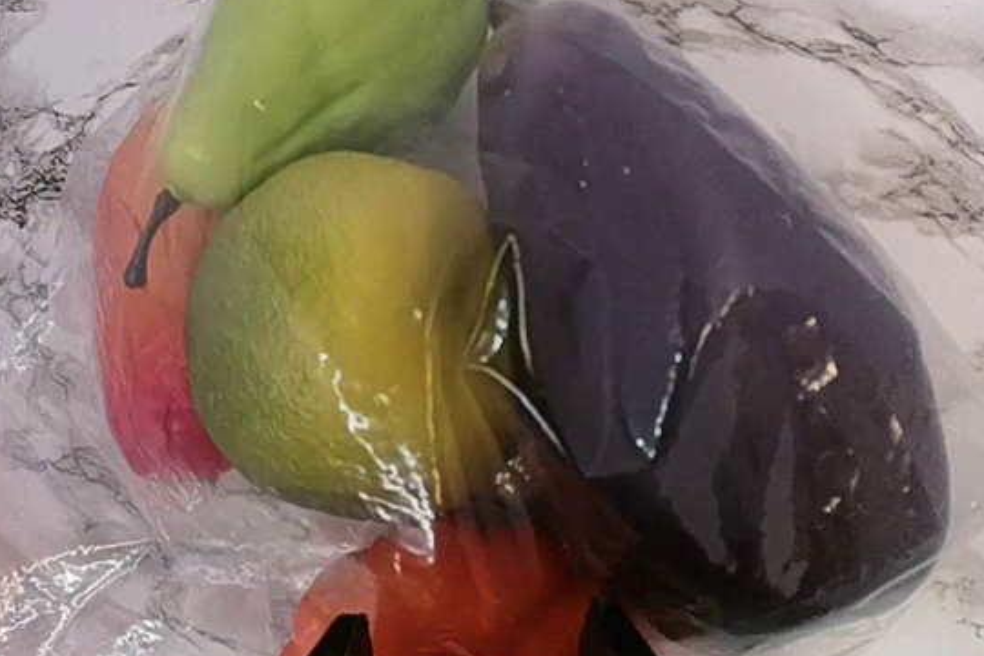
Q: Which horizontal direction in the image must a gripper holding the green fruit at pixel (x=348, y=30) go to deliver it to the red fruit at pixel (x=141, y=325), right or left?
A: Left.
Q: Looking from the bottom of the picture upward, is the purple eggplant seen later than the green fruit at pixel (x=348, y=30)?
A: No.
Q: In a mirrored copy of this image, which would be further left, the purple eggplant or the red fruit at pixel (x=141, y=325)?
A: The purple eggplant.
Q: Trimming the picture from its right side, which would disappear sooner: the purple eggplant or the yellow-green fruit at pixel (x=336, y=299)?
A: The purple eggplant.
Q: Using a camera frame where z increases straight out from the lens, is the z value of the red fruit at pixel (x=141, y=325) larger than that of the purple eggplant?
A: Yes.
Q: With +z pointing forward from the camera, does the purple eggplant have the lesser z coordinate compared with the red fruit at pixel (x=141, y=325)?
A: Yes.
